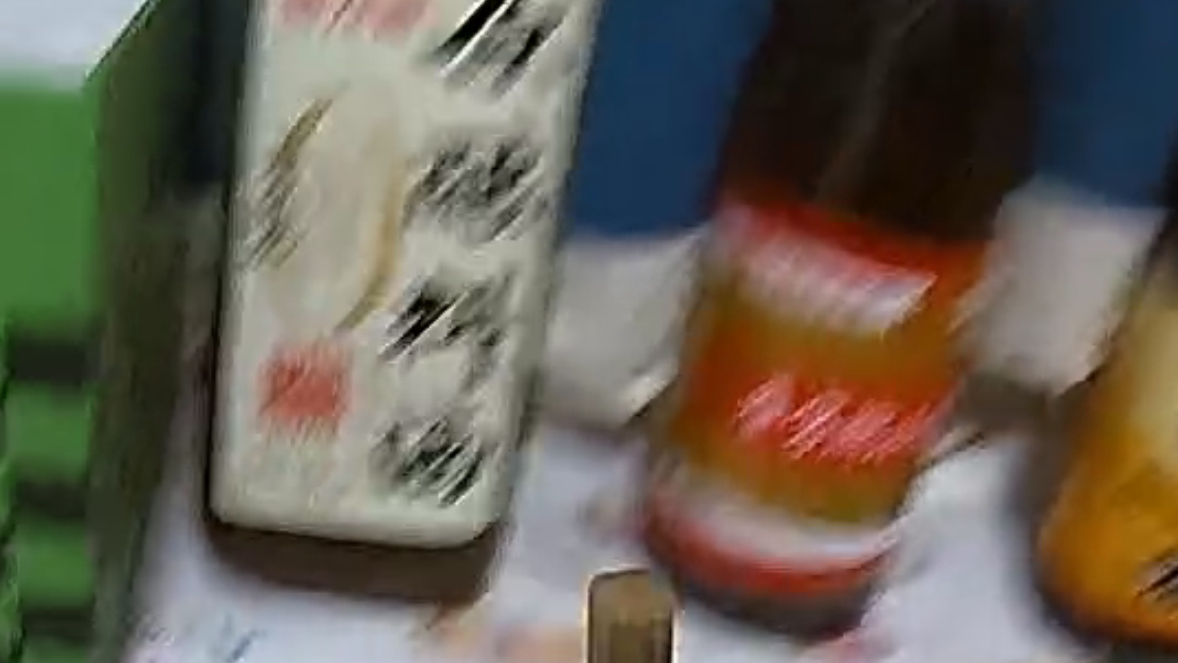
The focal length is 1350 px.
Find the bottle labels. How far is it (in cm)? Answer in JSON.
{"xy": [404, 205], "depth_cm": 24.0}
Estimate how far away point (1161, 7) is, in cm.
27.2
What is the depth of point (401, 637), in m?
0.280
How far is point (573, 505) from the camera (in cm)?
33.4
